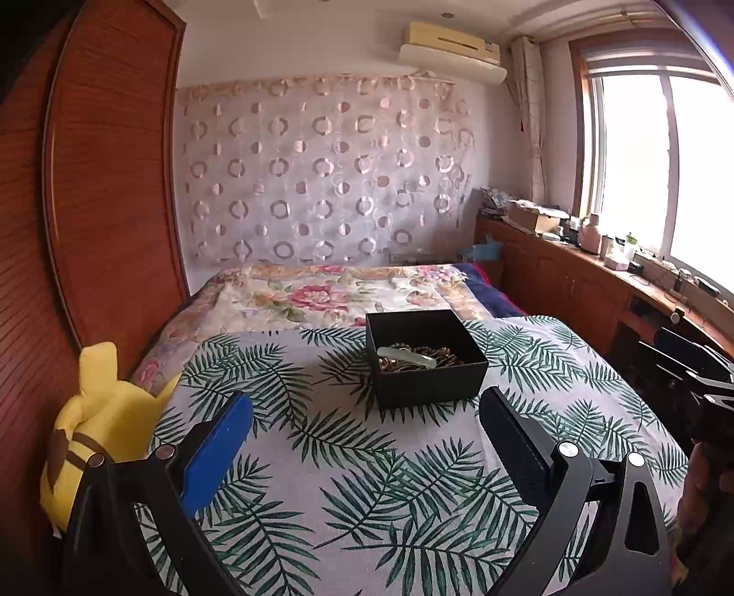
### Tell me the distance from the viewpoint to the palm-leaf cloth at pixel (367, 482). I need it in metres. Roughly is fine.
0.23 m

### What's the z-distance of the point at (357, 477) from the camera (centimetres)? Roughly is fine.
23 cm

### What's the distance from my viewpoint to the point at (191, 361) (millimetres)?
362 mm

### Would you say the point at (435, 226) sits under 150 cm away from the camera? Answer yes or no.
no

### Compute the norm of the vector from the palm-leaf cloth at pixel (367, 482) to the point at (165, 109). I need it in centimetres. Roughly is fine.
143 cm

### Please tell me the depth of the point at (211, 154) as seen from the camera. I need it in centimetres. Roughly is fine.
164 cm

